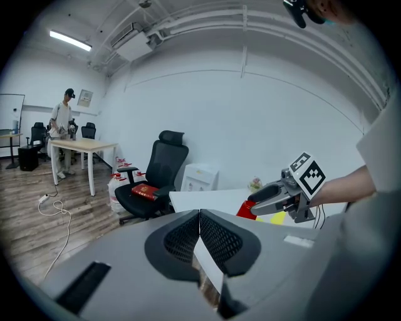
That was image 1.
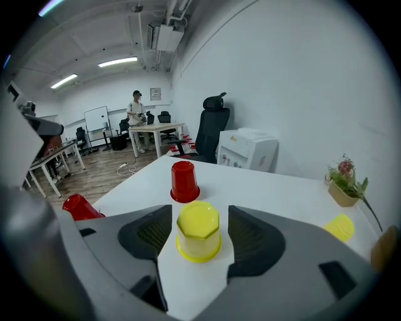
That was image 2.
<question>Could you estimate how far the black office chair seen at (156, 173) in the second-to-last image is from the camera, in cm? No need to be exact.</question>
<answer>110</answer>
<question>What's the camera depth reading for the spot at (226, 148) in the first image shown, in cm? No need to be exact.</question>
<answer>107</answer>
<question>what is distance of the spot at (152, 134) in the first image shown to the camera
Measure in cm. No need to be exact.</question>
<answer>142</answer>
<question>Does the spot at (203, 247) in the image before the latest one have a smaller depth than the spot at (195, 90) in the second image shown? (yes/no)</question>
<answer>Yes</answer>
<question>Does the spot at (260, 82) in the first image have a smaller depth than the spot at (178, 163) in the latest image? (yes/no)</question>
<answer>No</answer>
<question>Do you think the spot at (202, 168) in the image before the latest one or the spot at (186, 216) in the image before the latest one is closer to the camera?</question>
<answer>spot at (186, 216) in the image before the latest one</answer>
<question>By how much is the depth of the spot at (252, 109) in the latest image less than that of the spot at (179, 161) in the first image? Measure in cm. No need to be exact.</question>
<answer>37</answer>
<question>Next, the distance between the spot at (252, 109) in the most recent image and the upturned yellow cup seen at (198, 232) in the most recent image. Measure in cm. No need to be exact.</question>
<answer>88</answer>
